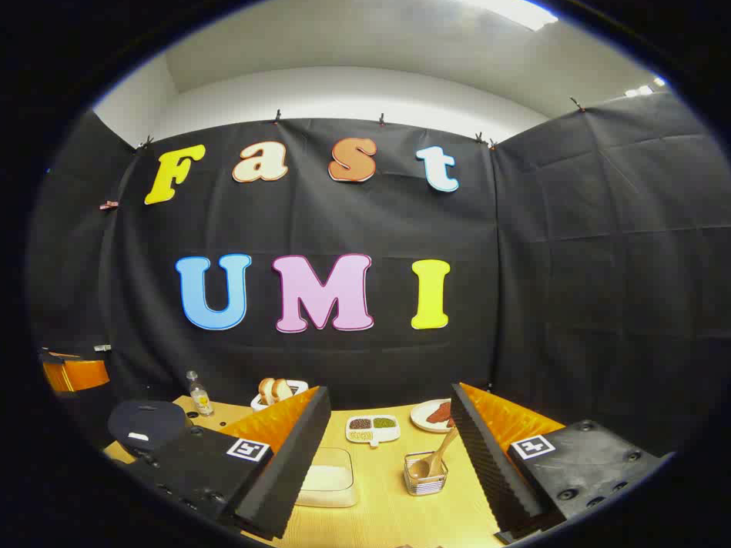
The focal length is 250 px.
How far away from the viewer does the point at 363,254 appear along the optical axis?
3.116ft

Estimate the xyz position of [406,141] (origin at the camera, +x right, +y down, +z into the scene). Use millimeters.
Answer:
(189, -770, 1085)

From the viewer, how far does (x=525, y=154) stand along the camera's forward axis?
0.935 metres

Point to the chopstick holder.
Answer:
[425,473]

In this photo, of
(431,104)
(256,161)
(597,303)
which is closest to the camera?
(597,303)

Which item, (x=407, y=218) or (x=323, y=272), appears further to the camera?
(x=407, y=218)

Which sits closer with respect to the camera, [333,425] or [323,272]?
[333,425]

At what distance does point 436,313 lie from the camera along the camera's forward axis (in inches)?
39.02

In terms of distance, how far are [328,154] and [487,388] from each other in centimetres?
147.0

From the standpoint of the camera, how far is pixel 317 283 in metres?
0.896

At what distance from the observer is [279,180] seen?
0.888 m

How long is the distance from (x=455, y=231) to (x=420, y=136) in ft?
2.077

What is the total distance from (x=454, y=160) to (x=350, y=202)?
0.664m

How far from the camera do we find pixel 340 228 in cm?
93.8

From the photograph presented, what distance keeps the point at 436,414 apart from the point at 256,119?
158.2 centimetres

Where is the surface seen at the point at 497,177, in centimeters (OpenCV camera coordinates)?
(70.8, -61.0, 112.0)

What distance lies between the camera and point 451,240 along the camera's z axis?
1048 millimetres

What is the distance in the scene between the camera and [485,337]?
1.041 metres
